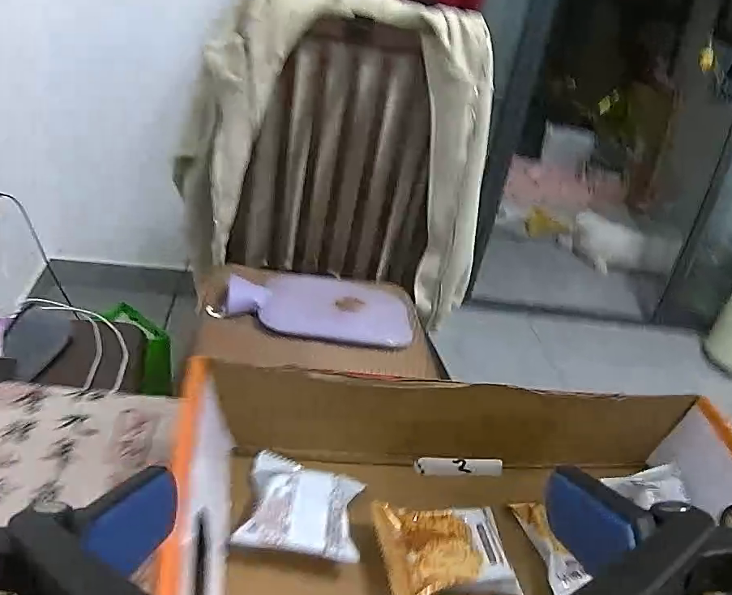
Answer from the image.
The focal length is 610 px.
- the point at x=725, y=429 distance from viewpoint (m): 0.3
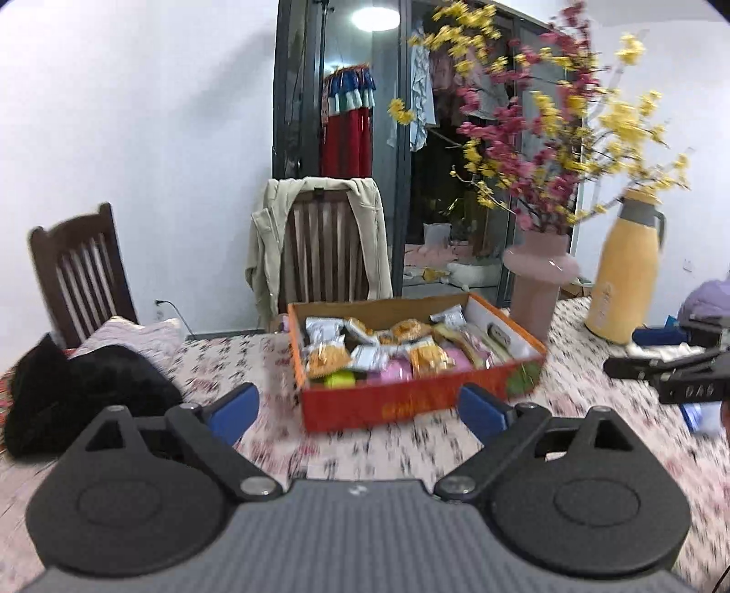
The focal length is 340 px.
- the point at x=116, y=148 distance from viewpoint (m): 0.9
